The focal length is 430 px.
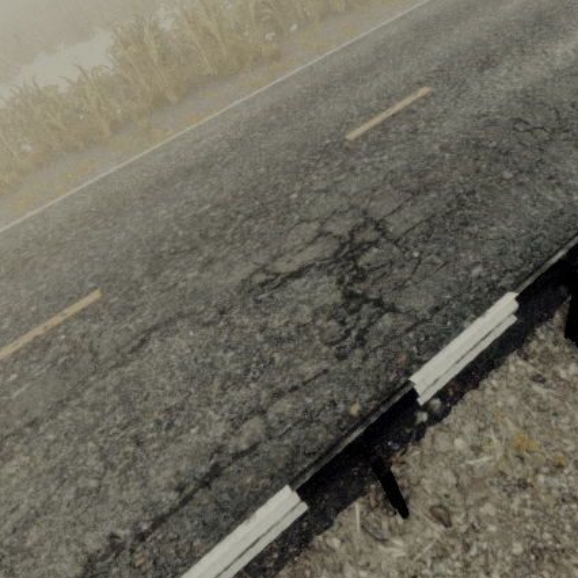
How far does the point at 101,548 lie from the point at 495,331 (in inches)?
137

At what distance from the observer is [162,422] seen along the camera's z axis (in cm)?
429

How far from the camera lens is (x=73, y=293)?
19.6 ft

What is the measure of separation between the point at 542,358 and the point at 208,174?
5461 millimetres

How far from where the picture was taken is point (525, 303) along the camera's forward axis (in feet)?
10.8

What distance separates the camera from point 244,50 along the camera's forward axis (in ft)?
34.6

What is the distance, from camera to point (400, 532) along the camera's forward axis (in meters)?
3.26

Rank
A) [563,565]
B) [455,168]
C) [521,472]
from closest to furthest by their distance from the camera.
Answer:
1. [563,565]
2. [521,472]
3. [455,168]

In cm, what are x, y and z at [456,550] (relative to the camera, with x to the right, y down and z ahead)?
(116, 176, 310)

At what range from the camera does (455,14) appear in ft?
27.9

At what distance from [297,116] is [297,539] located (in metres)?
6.38

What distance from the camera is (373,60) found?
8.16m

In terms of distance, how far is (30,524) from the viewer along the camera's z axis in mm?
4086

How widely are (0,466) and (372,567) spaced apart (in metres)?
3.54

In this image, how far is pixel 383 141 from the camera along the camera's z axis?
6.08 metres

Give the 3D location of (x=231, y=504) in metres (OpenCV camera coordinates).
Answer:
(-0.42, 1.64, 3.66)

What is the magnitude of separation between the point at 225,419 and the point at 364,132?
458 centimetres

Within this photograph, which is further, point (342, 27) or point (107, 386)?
point (342, 27)

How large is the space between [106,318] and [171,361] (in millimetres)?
1280

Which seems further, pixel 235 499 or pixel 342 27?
pixel 342 27

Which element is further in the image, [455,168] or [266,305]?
[455,168]

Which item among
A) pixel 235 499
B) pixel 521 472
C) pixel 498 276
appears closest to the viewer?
pixel 521 472

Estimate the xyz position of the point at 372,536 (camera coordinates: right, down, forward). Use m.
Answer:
(0.62, 1.74, 3.30)
